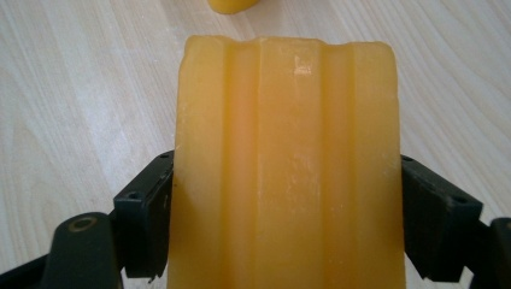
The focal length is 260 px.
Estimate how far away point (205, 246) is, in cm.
7.4
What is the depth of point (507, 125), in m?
0.178
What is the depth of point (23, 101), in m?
0.163
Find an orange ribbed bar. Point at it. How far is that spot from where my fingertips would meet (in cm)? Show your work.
Where the fingertips would meet: pixel (275, 159), depth ≈ 11.2 cm
Orange ribbed bar: pixel (286, 222), depth ≈ 7.3 cm
Ahead = object depth - fingertip depth = 7.3 - 11.2 = -3.9 cm
Right of the fingertips ≈ 0.0 cm
Down from the fingertips ≈ 1.5 cm
Distance = √(ahead² + right² + down²) = √((-3.9)² + 0.0² + 1.5²) = 4.2 cm
